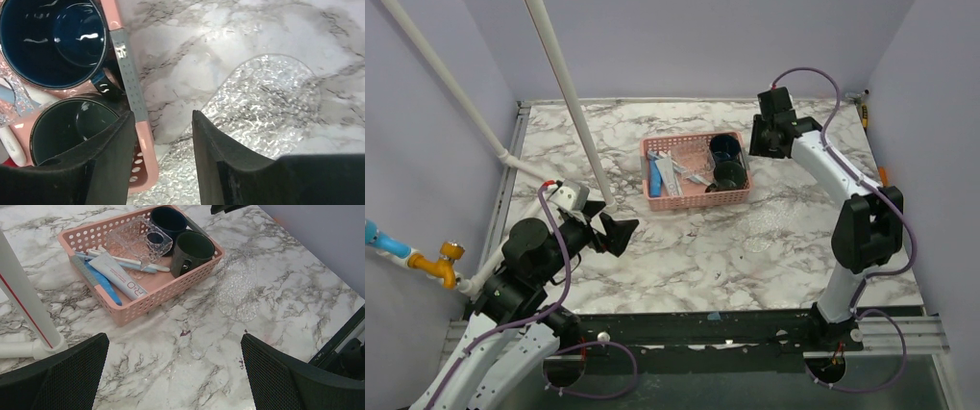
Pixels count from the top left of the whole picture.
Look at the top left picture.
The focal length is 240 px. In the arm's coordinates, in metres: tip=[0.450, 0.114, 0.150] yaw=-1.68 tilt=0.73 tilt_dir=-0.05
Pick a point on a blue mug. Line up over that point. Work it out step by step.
Blue mug: at (49, 32)
Going straight down, the gripper lands at: (174, 86)
Error right in the image ~ -0.131 m
Error up in the image ~ 0.063 m
Image right, in the arm's axes = (cos(yaw), sin(yaw)) = (cos(-1.68), sin(-1.68)) = (-0.109, -0.994)
Image up, in the arm's axes = (-sin(yaw), cos(yaw)) = (0.994, -0.109)
Move = error right * image right + error up * image up = -0.131 * (-0.109, -0.994) + 0.063 * (0.994, -0.109) = (0.077, 0.123) m
Goal = tip + move = (0.450, 0.114) + (0.077, 0.123) = (0.527, 0.237) m
Length of the move = sqrt(0.077**2 + 0.123**2) = 0.145 m
Lined up already (within 0.02 m)? 0.145 >= 0.02, so no
